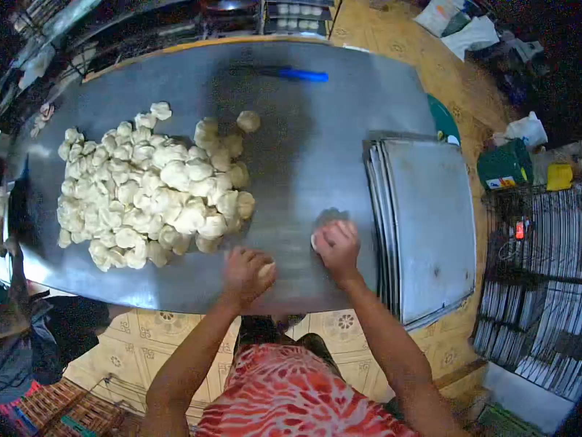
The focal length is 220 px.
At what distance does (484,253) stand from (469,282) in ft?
4.733

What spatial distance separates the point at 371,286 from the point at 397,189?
271 millimetres

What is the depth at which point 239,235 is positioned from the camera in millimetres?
501

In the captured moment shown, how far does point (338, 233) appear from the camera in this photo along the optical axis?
0.466m

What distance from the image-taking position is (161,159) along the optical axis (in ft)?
1.348

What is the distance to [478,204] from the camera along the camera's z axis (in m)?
1.489

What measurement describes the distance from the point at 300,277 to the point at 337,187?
0.275 metres

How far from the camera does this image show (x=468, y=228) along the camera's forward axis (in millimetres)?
499

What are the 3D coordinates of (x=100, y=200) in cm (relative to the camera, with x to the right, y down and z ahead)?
(-44.5, -4.4, 38.0)

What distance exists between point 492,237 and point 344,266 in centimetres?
192.4

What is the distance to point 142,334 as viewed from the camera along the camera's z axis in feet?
3.792

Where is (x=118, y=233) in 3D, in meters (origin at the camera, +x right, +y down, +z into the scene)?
(-0.398, 0.034, 0.405)

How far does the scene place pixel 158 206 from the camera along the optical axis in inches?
15.91

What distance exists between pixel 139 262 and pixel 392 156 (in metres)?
0.651

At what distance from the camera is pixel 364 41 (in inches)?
57.05

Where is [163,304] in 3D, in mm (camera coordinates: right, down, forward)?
(-317, 215, 461)

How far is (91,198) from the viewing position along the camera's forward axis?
0.377m
